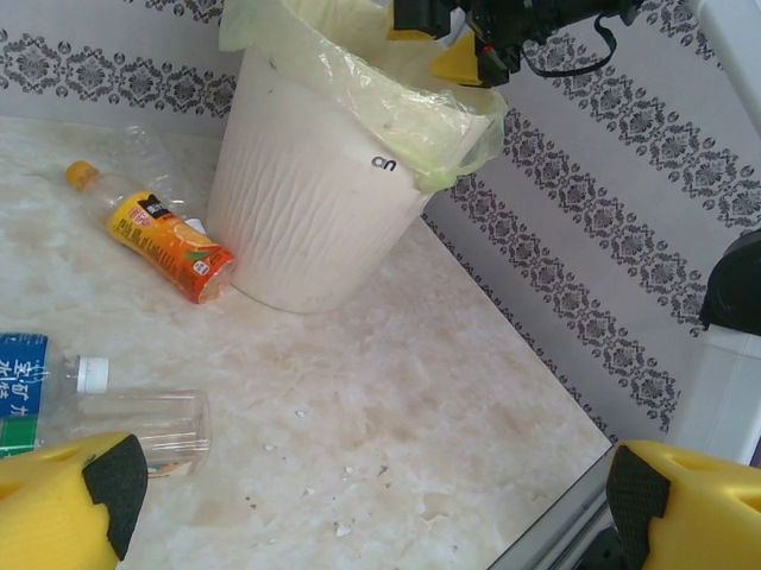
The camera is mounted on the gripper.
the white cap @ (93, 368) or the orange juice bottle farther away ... The orange juice bottle
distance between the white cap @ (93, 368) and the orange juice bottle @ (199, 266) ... 148 mm
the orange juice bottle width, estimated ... 56 mm
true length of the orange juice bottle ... 205 mm
